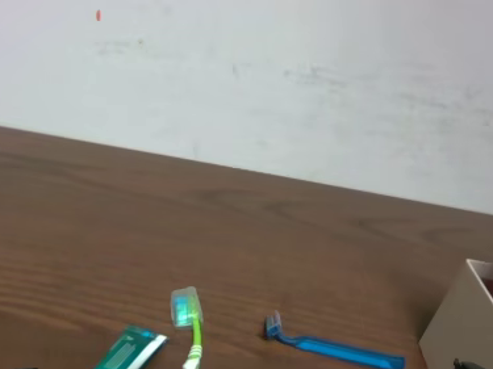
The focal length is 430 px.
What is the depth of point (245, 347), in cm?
33.1
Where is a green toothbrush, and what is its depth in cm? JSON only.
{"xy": [187, 315], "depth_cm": 33.4}
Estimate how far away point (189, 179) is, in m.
0.564
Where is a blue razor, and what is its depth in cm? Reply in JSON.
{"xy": [366, 356], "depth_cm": 33.3}
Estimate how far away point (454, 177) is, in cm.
61.0
